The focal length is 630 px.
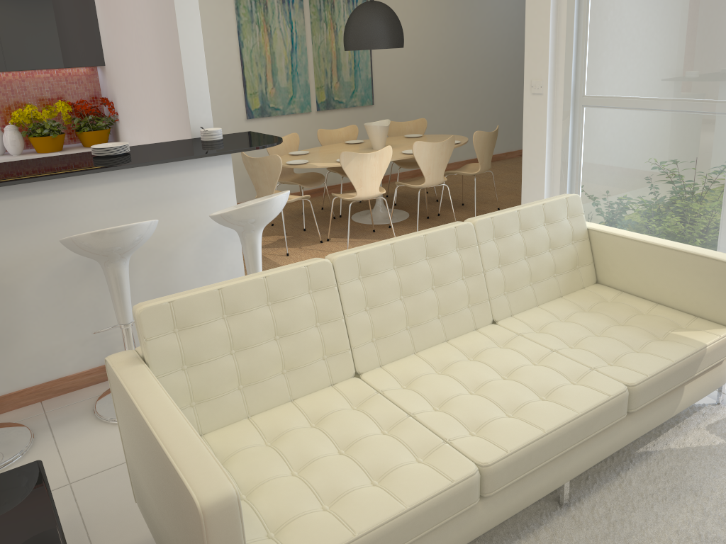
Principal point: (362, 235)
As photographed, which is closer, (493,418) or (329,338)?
(493,418)

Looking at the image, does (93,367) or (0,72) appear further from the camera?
(0,72)

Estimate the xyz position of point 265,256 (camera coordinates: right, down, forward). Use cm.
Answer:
(-87, 19, 557)

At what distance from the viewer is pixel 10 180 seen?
3.03 m

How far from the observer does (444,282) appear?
9.34 feet

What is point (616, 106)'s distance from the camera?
4.77 metres

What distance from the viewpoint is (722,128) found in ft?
13.7

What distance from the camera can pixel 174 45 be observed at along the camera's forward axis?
4100mm

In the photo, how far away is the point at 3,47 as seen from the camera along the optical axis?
5284 millimetres

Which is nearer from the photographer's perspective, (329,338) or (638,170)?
(329,338)

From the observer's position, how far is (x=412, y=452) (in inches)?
82.8

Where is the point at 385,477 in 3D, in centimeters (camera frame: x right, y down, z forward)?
(7, 77, 199)

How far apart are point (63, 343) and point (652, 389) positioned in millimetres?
2912

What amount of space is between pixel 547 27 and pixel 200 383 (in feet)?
13.3

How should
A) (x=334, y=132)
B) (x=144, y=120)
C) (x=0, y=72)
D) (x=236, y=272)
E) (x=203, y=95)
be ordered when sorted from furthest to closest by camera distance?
1. (x=334, y=132)
2. (x=0, y=72)
3. (x=144, y=120)
4. (x=203, y=95)
5. (x=236, y=272)

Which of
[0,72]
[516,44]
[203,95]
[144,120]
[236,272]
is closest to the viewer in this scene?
[236,272]

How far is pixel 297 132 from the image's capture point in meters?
7.39

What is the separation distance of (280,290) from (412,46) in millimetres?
6303

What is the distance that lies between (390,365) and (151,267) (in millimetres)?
1656

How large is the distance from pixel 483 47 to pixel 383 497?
782cm

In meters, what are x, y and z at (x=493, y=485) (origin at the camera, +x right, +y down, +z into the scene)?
(0.42, 0.81, 2.04)

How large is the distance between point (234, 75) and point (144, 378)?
5.31 metres

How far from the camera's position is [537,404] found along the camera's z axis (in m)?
2.33
